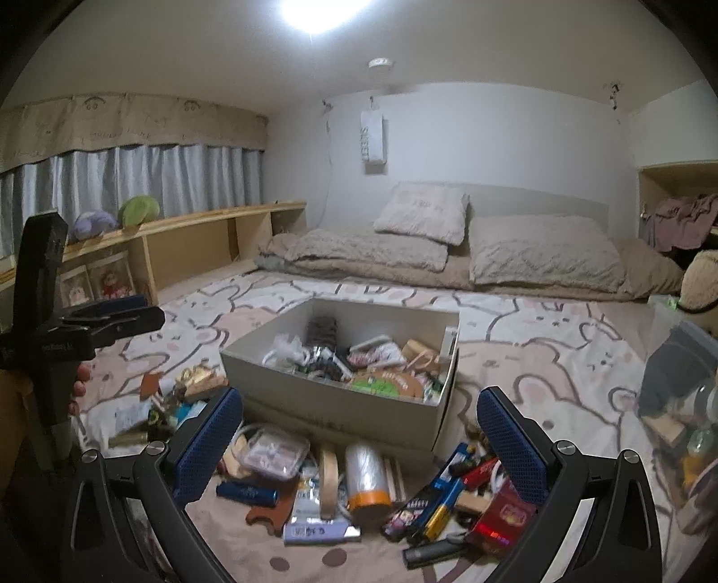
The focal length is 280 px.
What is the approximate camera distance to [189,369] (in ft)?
1.48

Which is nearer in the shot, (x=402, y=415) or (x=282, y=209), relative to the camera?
(x=402, y=415)

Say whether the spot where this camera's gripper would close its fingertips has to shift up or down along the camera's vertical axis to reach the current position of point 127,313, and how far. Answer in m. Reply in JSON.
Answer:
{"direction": "up", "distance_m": 0.033}

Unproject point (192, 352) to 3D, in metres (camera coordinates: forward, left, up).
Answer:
(0.562, 0.401, -0.104)

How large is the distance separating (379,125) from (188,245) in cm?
108.6

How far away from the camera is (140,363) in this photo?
48.0 cm

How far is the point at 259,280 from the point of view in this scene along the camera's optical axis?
1.06 metres

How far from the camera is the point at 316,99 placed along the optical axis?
1.26 meters

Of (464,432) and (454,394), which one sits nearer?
(464,432)

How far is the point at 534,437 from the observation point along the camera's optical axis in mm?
68

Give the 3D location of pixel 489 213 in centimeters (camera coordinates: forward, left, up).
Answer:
(119.7, -62.3, 46.7)

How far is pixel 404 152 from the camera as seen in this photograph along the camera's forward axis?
48.88 inches

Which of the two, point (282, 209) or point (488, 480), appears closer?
point (488, 480)

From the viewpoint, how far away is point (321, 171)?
143.9cm

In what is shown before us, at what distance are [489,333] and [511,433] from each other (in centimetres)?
60.7

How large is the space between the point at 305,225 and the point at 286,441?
4.801ft

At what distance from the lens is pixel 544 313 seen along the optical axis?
69.3 cm

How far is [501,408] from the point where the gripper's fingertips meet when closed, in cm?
6.5

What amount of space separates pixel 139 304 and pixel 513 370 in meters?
0.59

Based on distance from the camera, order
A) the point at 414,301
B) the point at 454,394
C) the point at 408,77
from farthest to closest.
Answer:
1. the point at 408,77
2. the point at 414,301
3. the point at 454,394

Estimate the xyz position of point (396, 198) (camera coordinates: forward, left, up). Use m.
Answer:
(1.190, -0.158, 0.504)

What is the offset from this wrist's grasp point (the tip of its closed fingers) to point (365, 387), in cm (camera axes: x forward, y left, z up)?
(23.1, -0.4, -6.9)

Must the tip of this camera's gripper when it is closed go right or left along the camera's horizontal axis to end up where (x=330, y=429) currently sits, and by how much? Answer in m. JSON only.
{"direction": "left", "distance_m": 0.039}

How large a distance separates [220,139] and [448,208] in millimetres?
1240

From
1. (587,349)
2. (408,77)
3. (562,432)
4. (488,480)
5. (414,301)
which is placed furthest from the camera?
(408,77)

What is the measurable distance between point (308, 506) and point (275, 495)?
0.04 metres

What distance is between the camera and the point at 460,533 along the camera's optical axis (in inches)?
7.42
